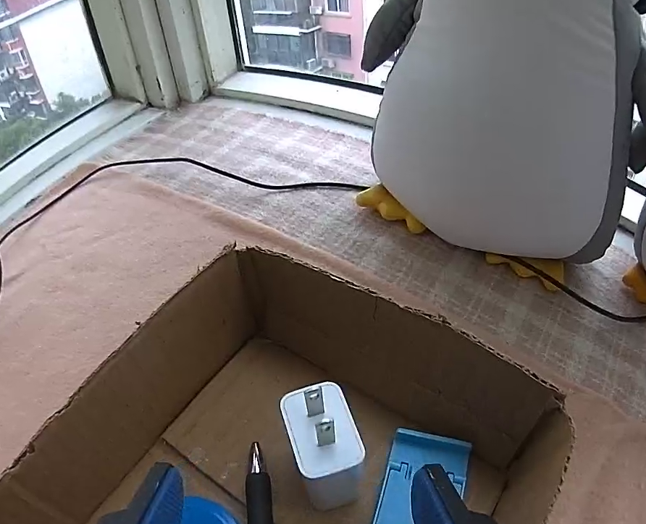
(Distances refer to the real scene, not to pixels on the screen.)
measured distance the spot at (524, 310) to the spot at (392, 464) = 138 millimetres
closest between the spot at (345, 364) and the spot at (426, 353) = The spot at (426, 353)
sensor-to-spot at (520, 171) distance = 236 millimetres
the spot at (524, 310) distance to camera = 260 millimetres
depth at the spot at (135, 378) = 179 millimetres
the spot at (484, 131) distance from lens = 235 millimetres
the spot at (345, 364) / the spot at (484, 131) distance = 151 millimetres
